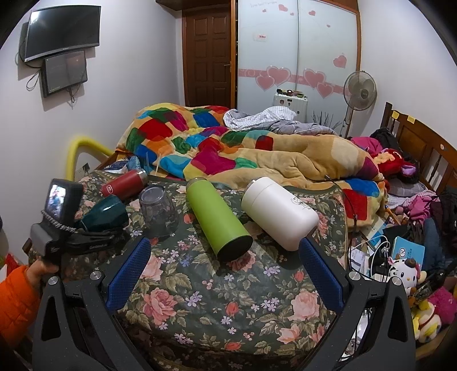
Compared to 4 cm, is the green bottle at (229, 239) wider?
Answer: Yes.
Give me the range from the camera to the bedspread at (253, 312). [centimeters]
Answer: 21.3 cm.
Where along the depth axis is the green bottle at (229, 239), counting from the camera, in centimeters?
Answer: 24.9 cm.
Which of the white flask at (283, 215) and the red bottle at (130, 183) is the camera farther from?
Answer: The red bottle.
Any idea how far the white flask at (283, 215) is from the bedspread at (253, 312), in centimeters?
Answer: 15.8 cm.
